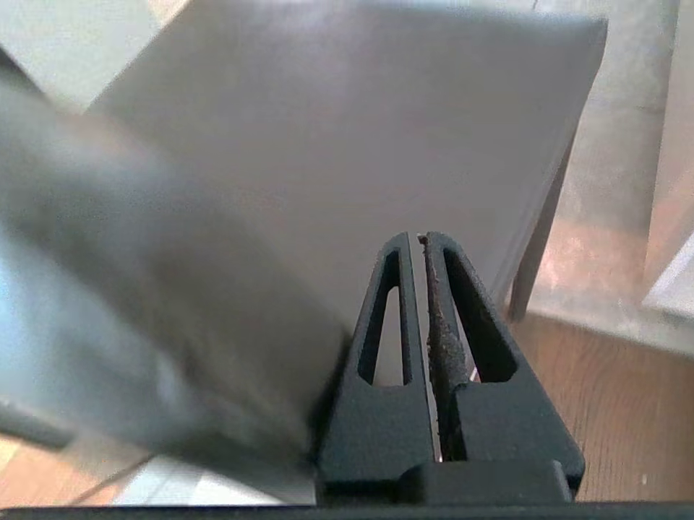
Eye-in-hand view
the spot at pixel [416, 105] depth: 33.8 centimeters
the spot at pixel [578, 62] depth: 33.1 centimeters
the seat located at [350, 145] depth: 33.1 centimeters
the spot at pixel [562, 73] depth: 32.8 centimeters
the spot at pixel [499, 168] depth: 29.3 centimeters
